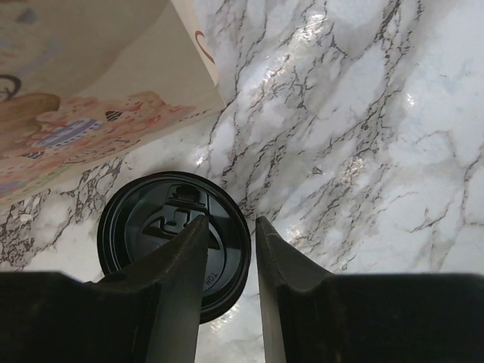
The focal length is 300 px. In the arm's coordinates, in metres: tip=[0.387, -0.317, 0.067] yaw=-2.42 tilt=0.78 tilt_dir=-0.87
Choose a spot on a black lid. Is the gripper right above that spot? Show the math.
Black lid: pixel (153, 207)
Spot straight below the gripper: (232, 212)
Gap right in the picture ~ -0.048 m
Gap up in the picture ~ 0.002 m
Picture right, in the arm's axes = (cos(yaw), sin(yaw)) = (cos(-2.42), sin(-2.42)) = (-0.751, -0.661)
Picture up, in the arm's axes = (-sin(yaw), cos(yaw)) = (0.661, -0.751)
Move = gap right * picture right + gap up * picture up = -0.048 * (-0.751, -0.661) + 0.002 * (0.661, -0.751) = (0.037, 0.030) m
Goal = tip + move = (0.387, -0.317) + (0.037, 0.030) = (0.424, -0.287) m
Distance to move = sqrt(0.037**2 + 0.030**2) = 0.048 m
Lined up (within 0.02 m)? 0.048 >= 0.02, so no
